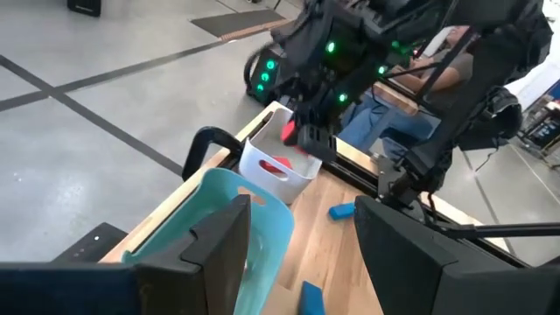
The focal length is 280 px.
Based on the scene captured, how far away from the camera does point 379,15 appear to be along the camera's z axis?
1.014 feet

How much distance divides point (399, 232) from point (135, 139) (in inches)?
70.65

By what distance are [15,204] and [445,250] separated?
4.974ft

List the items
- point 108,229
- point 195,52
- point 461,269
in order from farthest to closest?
point 195,52
point 108,229
point 461,269

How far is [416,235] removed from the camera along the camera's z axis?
74mm

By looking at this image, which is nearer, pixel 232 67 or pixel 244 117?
pixel 244 117

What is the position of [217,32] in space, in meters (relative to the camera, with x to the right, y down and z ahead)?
(-0.782, -1.546, 3.424)

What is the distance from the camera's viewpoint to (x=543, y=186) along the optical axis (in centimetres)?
407.0

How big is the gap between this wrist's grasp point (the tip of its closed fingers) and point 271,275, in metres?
0.252

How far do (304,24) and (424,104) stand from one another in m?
1.439

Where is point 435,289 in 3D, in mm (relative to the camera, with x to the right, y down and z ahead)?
(34, 29, 62)

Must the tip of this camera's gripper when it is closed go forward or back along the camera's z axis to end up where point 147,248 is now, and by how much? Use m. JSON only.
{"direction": "forward", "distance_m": 0.208}

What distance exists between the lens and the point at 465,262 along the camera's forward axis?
2.39 inches

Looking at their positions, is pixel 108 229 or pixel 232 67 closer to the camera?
pixel 108 229

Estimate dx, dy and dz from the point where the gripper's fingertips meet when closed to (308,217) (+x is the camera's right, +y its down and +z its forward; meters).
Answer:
(0.039, 0.087, 0.418)

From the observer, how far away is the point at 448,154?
0.588m

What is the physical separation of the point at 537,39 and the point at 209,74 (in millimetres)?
2515

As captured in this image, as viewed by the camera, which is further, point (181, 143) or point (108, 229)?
point (181, 143)

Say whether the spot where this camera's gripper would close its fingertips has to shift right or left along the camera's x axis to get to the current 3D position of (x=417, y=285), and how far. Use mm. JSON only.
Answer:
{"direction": "right", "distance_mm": 23}

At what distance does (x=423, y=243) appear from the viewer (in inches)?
2.73

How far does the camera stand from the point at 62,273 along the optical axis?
0.034 metres

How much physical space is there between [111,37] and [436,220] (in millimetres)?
2764

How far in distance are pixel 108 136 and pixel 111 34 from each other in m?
1.361

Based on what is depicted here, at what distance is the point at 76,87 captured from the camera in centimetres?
174.7

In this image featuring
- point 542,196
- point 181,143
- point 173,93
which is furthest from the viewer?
point 542,196

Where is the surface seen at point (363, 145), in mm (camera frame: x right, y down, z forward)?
(533, -95, 1852)

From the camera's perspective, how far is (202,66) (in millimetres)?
2656
